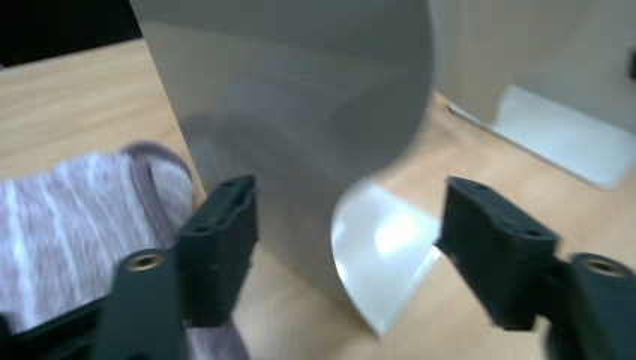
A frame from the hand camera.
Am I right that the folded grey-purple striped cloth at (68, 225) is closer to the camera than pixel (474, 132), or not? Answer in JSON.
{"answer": true}
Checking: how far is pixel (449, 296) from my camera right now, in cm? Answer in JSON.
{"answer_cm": 17.3}
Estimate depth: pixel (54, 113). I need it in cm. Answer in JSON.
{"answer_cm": 29.6}
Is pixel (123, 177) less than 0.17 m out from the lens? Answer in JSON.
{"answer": false}
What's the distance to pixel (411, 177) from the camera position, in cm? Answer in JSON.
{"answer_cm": 23.7}
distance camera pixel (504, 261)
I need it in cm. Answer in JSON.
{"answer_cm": 7.1}
